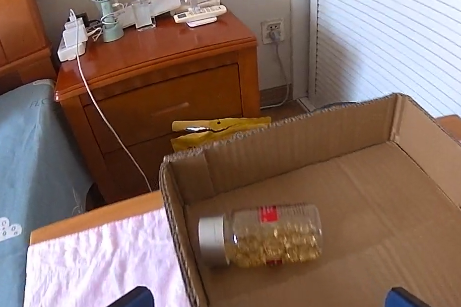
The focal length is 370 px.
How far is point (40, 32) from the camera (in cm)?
72.6
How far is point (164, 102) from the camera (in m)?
0.81
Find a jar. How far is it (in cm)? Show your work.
Pixel: (258, 236)
Edge pixels: (198, 242), (320, 230)
Span in pixels = √((320 - 198)² + (242 - 230)²) = 123 px
Real span ≈ 9.2 cm
Distance = focal length · real span / span in pixels = 370 · 9.2 / 123 = 27.7 cm
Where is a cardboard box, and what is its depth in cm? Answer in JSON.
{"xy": [413, 213], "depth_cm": 32.3}
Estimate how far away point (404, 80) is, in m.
0.86
